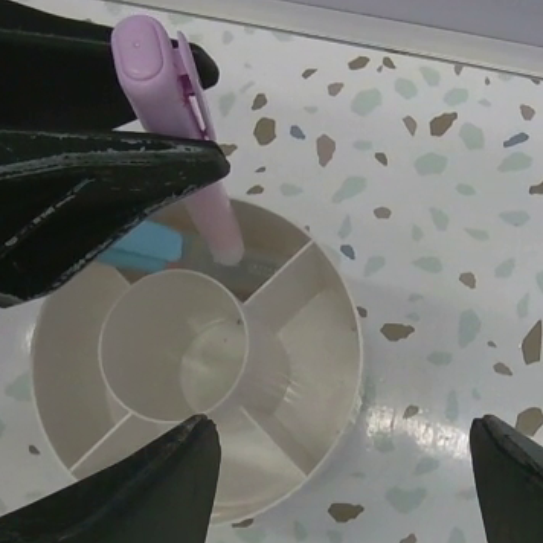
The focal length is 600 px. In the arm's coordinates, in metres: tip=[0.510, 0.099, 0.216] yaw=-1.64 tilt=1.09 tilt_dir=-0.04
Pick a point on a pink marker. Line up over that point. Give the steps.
Pink marker: pixel (157, 72)
Spot straight below the gripper: (370, 463)
Gap right in the picture ≈ -0.042 m
Gap up in the picture ≈ 0.084 m
Picture right, in the arm's axes = (cos(yaw), sin(yaw)) = (cos(-1.64), sin(-1.64)) = (-0.069, -0.998)
Picture up, in the arm's axes = (-sin(yaw), cos(yaw)) = (0.998, -0.069)
Move = gap right × picture right + gap up × picture up = -0.042 × (-0.069, -0.998) + 0.084 × (0.998, -0.069) = (0.087, 0.036) m
Goal = tip + move = (0.510, 0.099) + (0.087, 0.036) = (0.597, 0.135) m
Length of the move = √(0.087² + 0.036²) = 0.094 m
Lined up before moving (within 0.02 m)? 0.094 ≥ 0.02, so no
